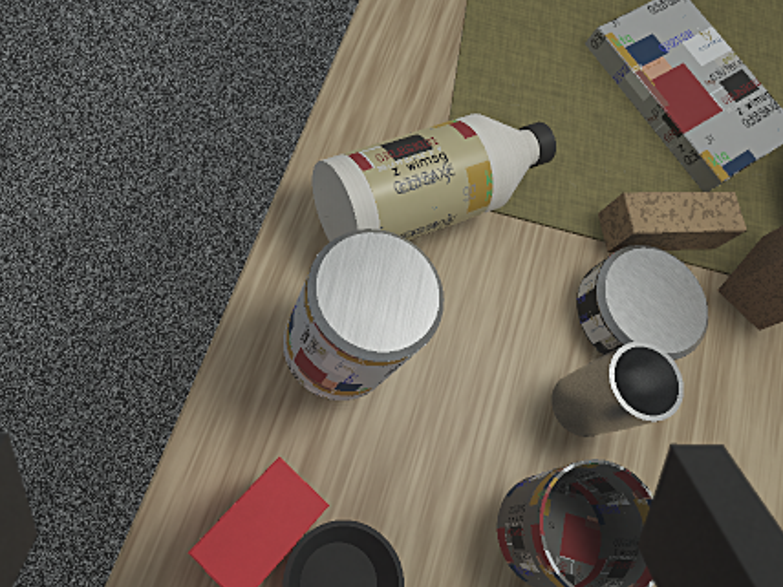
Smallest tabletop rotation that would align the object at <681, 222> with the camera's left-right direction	8 deg
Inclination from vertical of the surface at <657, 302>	90 deg
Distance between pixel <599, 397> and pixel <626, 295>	94 mm
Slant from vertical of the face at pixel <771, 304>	0 deg
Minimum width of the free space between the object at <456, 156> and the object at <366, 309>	13 mm
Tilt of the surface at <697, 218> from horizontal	0 deg
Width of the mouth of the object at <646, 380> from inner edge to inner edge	42 mm
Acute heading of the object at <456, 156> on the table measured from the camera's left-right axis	26 deg
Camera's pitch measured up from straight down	25 deg
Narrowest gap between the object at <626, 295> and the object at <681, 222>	6 mm
